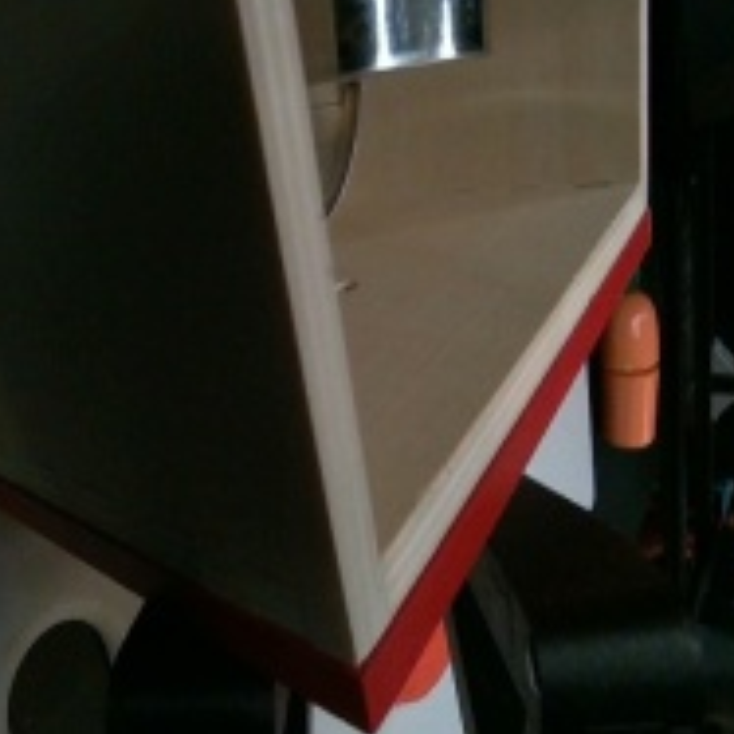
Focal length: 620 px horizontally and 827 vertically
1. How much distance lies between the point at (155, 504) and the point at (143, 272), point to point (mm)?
About 24 mm apart.
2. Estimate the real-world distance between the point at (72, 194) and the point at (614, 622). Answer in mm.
It comes to 74 mm.
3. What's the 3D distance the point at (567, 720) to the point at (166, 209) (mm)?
~63 mm
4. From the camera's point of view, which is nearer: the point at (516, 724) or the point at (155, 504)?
the point at (155, 504)
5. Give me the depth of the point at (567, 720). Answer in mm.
It's roughly 74 mm from the lens.
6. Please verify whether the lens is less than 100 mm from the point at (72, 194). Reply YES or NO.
YES
